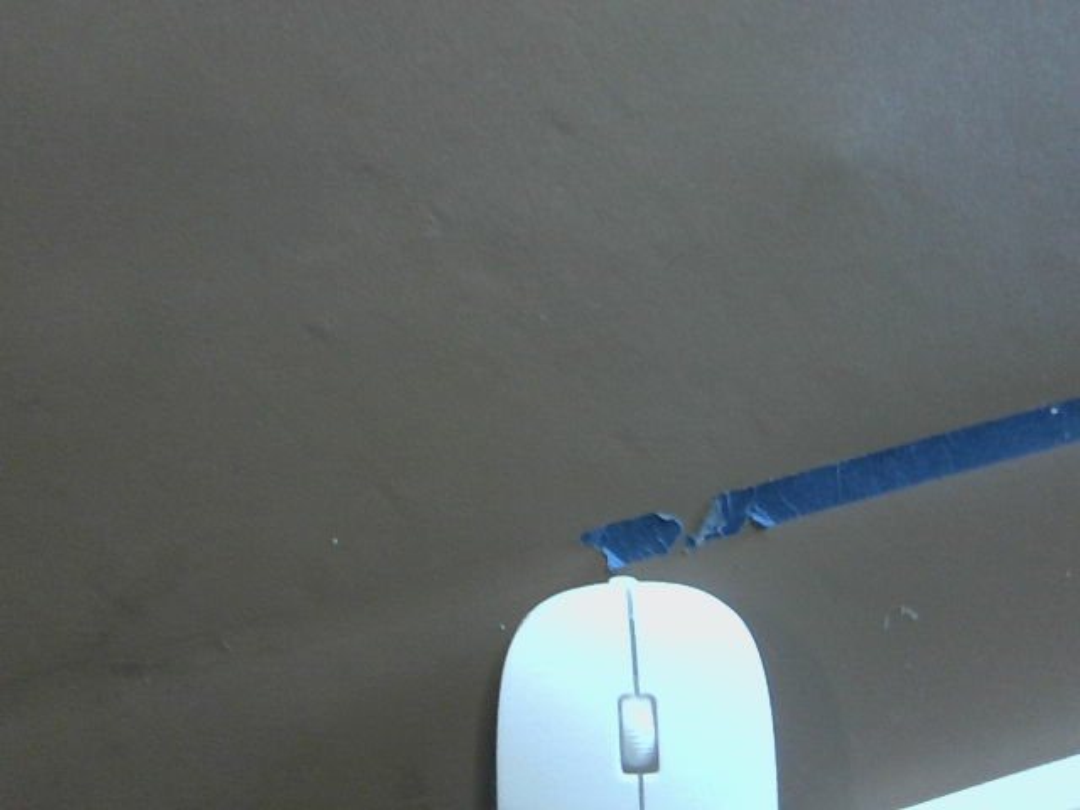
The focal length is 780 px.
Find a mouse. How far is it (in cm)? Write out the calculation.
Position in the image: (635, 707)
Endpoints: (500, 692), (768, 692)
Span in pixels = 768 − 500 = 268 px
Actual span ≈ 5.5 cm
Depth = focal length × actual span ÷ span in pixels = 780 × 5.5 ÷ 268 = 16.0 cm
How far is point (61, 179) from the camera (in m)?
0.16
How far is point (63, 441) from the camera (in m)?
0.17
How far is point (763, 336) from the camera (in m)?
0.17
